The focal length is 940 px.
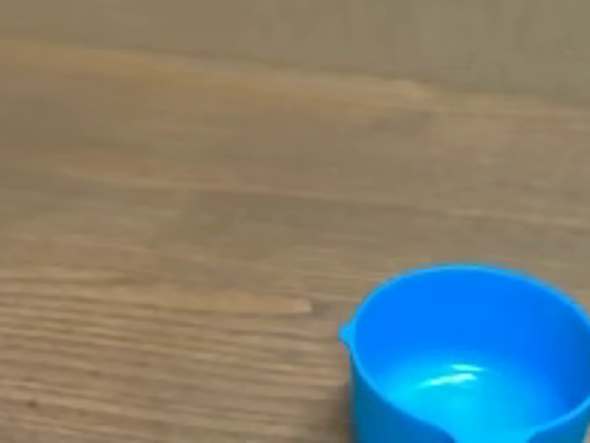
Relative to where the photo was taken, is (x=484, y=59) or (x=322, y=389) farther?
(x=484, y=59)

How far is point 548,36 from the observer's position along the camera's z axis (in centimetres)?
58.5

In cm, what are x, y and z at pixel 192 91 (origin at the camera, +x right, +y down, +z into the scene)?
(-6.1, -8.1, 59.6)

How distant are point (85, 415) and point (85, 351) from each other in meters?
0.036

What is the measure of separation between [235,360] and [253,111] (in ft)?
0.747

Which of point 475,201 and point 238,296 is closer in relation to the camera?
point 238,296

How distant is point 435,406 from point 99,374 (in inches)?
5.00

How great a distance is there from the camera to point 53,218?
467mm

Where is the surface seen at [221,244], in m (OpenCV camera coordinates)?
(-0.032, 0.011, 0.448)

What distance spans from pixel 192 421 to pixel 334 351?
0.065 metres

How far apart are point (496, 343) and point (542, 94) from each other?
29.5 cm

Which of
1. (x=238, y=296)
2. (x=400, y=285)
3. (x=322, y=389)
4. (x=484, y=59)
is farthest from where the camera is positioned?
(x=484, y=59)

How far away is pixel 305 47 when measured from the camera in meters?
0.627

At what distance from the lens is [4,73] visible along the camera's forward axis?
0.612 m

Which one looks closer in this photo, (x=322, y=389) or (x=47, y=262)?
(x=322, y=389)

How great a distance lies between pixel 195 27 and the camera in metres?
0.637

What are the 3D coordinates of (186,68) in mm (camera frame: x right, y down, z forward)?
(-68, -99, 623)

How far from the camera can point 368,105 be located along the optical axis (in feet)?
1.904

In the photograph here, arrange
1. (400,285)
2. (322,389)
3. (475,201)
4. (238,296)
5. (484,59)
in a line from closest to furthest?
1. (400,285)
2. (322,389)
3. (238,296)
4. (475,201)
5. (484,59)

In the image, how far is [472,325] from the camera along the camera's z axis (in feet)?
1.160

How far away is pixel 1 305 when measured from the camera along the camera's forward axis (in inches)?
16.07

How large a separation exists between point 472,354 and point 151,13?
0.376 meters

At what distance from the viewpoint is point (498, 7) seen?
584 mm
